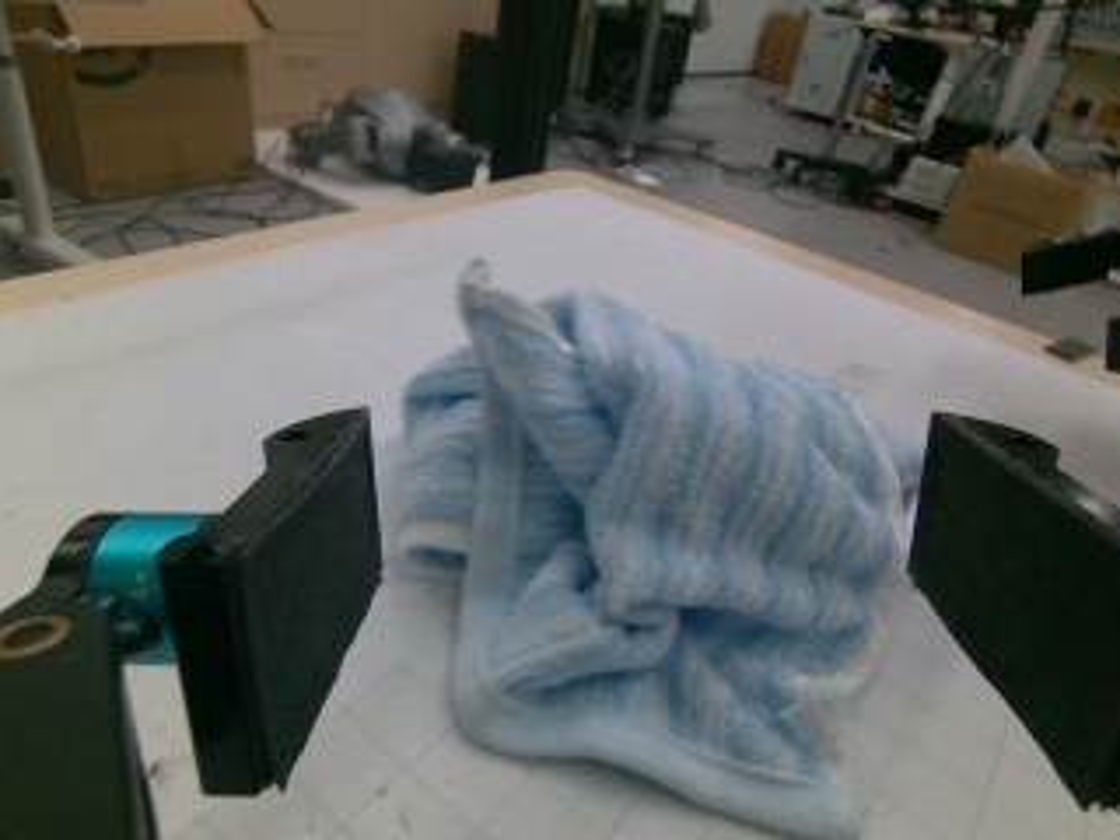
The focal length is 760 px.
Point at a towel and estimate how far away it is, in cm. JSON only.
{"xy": [652, 526], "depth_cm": 20.6}
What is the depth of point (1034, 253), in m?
0.37
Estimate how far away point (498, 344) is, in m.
0.20
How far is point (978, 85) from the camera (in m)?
3.24
